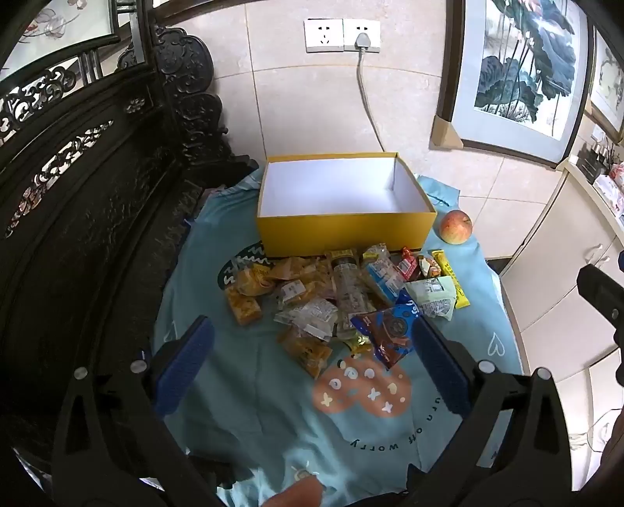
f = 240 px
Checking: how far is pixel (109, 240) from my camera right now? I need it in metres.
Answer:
It's about 0.30 metres away.
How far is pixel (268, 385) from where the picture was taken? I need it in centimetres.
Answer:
About 32 centimetres from the camera.
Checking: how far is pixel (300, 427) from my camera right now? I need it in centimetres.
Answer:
Roughly 28 centimetres.
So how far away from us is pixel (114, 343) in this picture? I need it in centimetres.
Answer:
Maybe 26 centimetres.
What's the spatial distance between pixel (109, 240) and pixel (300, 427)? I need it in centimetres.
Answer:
I get 42 centimetres.
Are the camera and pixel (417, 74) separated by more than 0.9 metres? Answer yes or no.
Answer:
no
